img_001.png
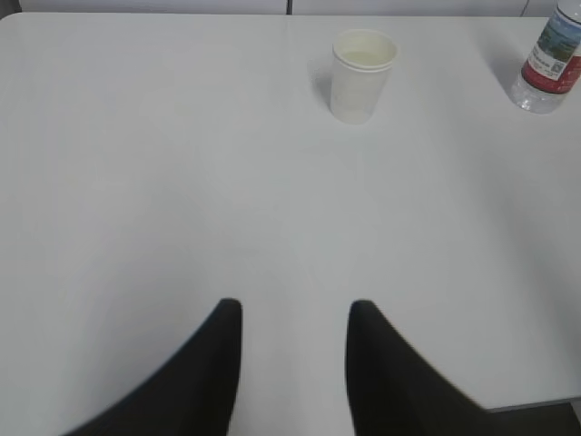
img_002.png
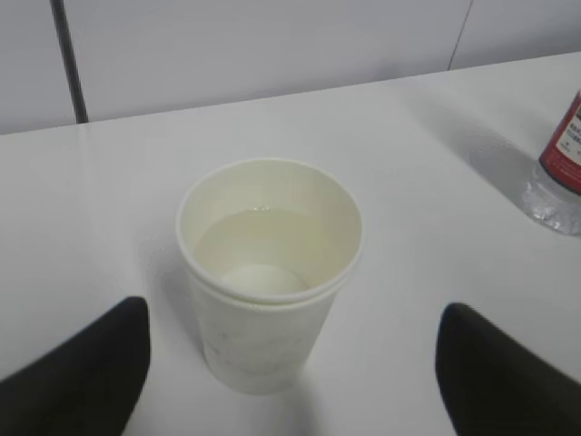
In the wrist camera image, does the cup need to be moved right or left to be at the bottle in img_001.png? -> right
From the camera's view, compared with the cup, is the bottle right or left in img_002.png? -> right
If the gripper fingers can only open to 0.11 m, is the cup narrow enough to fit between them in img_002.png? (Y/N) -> Y
